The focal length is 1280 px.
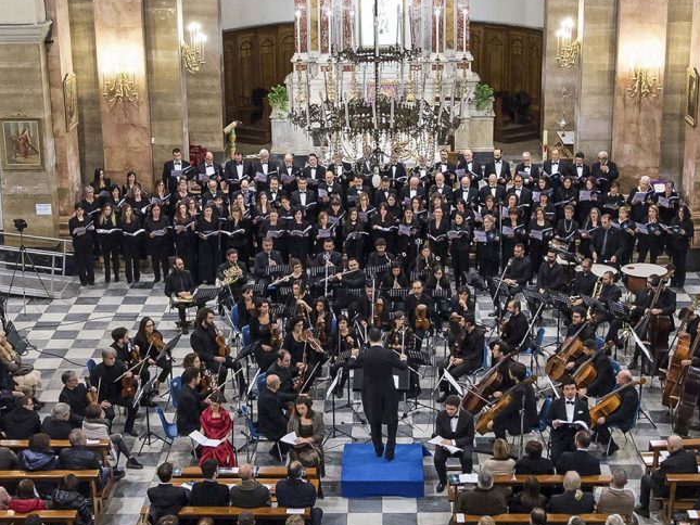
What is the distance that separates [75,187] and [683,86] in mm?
11710

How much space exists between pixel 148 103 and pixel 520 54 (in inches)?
436

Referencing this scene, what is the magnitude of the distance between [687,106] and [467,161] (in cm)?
413

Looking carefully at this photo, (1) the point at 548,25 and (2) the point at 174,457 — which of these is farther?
(1) the point at 548,25

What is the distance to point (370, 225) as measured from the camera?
21.8m

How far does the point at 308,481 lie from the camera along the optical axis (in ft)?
46.4

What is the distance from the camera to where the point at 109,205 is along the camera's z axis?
2218cm

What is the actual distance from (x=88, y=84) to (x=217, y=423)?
12.1m

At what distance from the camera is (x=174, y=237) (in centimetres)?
2232

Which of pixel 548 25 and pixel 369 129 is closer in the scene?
pixel 369 129

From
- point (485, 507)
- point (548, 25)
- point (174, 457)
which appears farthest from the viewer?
point (548, 25)

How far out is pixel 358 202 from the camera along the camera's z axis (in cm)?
2209

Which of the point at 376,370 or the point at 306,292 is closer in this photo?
the point at 376,370

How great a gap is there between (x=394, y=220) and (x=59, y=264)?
641 cm

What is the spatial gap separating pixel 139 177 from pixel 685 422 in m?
12.8

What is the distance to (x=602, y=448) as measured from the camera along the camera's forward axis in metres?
16.0

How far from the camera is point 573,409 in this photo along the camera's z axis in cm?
1468

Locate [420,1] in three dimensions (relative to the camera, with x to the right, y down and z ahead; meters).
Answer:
(1.63, -6.04, 29.54)

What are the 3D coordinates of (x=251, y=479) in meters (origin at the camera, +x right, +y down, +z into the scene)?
(-1.03, 2.26, 13.33)

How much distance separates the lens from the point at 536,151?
3052 centimetres

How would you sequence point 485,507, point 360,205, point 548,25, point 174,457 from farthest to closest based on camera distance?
point 548,25 → point 360,205 → point 174,457 → point 485,507

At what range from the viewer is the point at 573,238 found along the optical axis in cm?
2139

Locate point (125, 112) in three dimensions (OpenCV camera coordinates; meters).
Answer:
(-4.32, -2.89, 24.66)
